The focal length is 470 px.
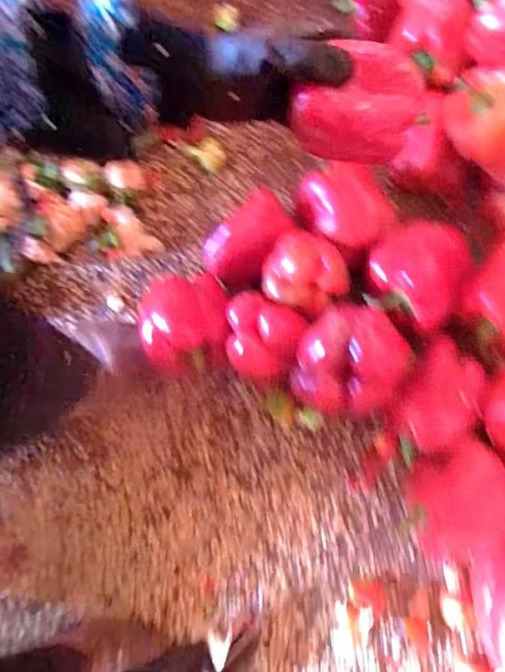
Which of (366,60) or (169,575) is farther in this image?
(169,575)

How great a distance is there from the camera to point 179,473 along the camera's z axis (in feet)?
1.79

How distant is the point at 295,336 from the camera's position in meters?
0.45

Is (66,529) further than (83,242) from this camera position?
No

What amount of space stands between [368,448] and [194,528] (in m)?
0.19

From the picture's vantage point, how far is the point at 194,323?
49.1 cm

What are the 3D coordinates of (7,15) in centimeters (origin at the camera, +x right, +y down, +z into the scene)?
(-15.7, -21.5, 33.6)

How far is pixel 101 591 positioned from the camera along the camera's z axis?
539 millimetres

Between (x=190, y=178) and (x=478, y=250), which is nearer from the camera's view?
(x=478, y=250)

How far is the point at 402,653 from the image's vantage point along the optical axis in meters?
0.47

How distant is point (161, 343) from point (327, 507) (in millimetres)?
241

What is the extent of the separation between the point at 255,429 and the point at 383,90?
0.36 m

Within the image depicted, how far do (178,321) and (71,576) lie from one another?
0.915ft

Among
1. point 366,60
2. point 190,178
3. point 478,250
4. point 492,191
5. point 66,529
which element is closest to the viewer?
point 366,60

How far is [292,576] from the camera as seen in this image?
0.50 metres

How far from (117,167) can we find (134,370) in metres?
0.24

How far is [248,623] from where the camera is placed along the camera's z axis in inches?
19.98

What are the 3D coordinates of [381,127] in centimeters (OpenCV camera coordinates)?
(10.0, -16.2, 33.9)

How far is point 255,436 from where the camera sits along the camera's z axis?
21.21 inches

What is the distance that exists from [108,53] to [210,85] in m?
0.07

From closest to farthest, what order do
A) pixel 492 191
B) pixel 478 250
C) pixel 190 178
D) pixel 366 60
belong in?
1. pixel 366 60
2. pixel 478 250
3. pixel 492 191
4. pixel 190 178

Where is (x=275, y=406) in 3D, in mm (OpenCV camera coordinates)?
(31, 73, 536)

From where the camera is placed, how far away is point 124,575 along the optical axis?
0.54 metres
